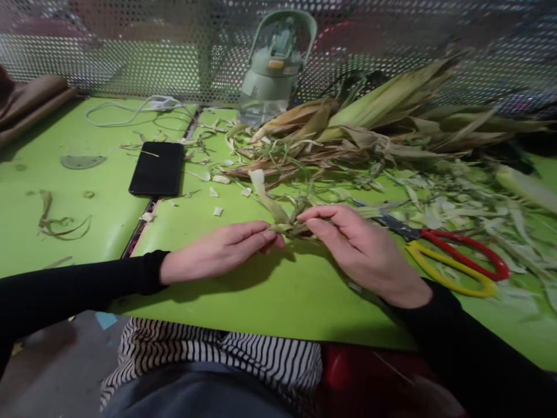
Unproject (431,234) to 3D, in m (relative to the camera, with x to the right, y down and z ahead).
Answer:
(0.211, 0.049, 0.361)

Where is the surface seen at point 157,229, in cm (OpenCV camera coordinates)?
(-17.3, 4.0, 22.8)

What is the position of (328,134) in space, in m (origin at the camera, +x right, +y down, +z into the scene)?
(0.082, -0.181, 0.384)

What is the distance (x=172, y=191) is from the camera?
0.270 meters

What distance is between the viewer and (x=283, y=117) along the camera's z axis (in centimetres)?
35.8

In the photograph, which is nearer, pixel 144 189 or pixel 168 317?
pixel 168 317

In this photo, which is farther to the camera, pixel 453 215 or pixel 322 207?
pixel 453 215

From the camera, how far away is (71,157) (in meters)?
0.244

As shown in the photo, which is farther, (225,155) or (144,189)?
(225,155)

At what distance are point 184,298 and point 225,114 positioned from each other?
0.522m

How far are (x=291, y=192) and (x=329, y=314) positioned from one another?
0.227 metres

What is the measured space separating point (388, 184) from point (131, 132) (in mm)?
545

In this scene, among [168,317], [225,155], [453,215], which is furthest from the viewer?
[453,215]

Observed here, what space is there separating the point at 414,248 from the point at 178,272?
1.078 feet

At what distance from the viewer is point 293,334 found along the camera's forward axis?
231 millimetres

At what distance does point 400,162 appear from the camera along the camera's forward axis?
1.518ft

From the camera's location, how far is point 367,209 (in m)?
0.247

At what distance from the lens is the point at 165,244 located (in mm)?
221

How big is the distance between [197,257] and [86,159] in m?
0.352

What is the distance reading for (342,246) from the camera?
205 millimetres

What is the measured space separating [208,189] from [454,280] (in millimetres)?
376

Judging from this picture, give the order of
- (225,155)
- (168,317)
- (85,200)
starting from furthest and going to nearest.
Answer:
(225,155) → (85,200) → (168,317)

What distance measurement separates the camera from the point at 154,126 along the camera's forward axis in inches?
13.83
